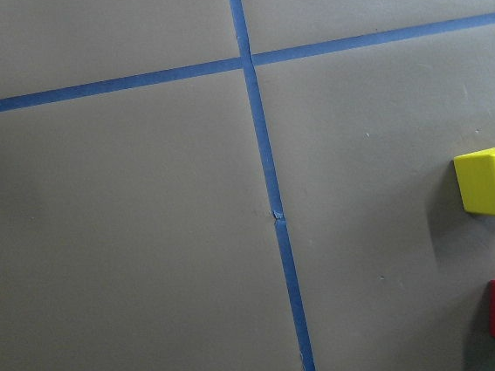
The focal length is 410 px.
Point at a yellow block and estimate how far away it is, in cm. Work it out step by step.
Position in the image: (486, 172)
Endpoints: (485, 149), (485, 214)
Apparent size = 214 - 149 = 65 px
Real size: about 5.2 cm
Depth = focal length * real size / apparent size = 410 * 5.2 / 65 = 32.8 cm
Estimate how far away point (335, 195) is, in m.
0.347
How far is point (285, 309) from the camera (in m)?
0.340
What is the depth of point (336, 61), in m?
0.351
